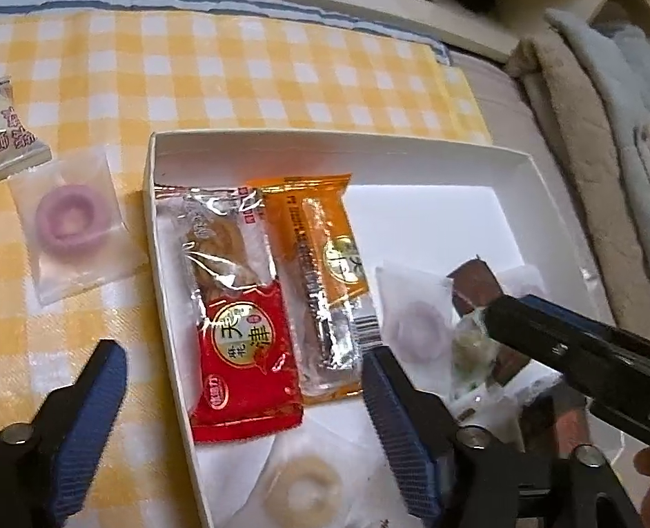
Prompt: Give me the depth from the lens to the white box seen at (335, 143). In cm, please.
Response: 25.3 centimetres

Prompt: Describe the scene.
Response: An open white box holding several wrapped snacks sits on a yellow and white checked cloth. More wrapped items lie to the left of the box, and black gripper fingers with blue ridged pads reach in from the bottom and right. Folded brown and grey fabric is visible at the upper right.

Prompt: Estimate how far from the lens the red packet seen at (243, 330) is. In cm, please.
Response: 19.9 centimetres

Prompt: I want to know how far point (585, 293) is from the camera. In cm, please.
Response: 31.2 centimetres

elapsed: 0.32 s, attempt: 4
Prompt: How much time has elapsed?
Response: 0.32 s

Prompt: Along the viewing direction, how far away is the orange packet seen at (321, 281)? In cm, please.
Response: 23.2 centimetres

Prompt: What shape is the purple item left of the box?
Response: A round ring

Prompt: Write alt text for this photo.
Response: Black gripper fingers reach over an open box of individually wrapped snacks on a checked cloth.

